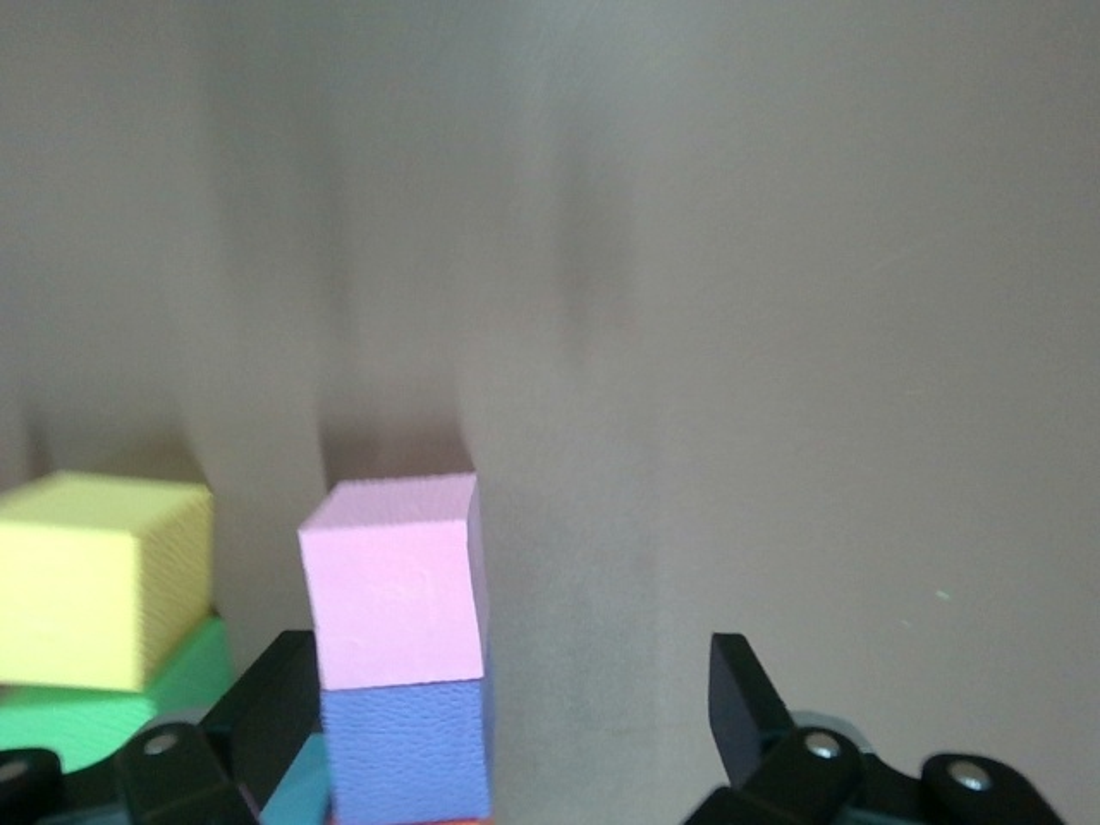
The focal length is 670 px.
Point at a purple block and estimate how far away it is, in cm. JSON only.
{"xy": [409, 748], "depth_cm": 23.8}
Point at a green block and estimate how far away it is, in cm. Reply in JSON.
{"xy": [78, 722], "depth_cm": 23.9}
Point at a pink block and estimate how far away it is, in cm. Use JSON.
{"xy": [391, 549], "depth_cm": 22.5}
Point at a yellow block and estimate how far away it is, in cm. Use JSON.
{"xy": [105, 554], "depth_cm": 23.1}
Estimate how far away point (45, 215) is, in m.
0.27
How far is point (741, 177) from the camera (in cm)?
28.0
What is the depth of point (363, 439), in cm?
29.1
